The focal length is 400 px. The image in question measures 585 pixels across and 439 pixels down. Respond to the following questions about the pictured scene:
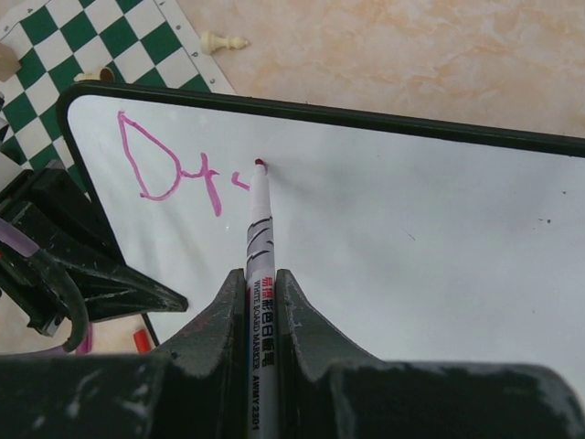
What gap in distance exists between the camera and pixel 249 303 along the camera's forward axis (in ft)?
0.338

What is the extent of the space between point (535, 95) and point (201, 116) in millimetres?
338

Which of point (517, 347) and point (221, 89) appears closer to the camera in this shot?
point (517, 347)

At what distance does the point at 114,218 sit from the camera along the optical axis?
225 mm

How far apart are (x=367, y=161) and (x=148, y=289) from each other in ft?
0.570

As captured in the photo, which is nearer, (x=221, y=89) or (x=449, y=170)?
(x=449, y=170)

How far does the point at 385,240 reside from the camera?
0.194 m

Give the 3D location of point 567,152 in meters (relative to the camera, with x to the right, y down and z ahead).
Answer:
(0.097, -0.024, 0.143)

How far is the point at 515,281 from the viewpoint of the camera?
196 millimetres

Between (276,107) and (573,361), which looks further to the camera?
(573,361)

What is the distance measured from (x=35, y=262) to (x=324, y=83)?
1.029 ft

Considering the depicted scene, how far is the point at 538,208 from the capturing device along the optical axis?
0.535 feet

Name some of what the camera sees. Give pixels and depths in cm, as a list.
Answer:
- marker [260, 219]: 14.8 cm
- chess mat [116, 37]: 43.2 cm
- tabletop [454, 55]: 38.0 cm
- whiteboard [436, 238]: 18.6 cm

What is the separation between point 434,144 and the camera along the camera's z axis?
150 mm

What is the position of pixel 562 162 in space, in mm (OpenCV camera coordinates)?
(98, -21, 147)

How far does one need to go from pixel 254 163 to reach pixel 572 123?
333 mm

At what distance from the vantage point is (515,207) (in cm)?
16.5

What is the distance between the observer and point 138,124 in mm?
170
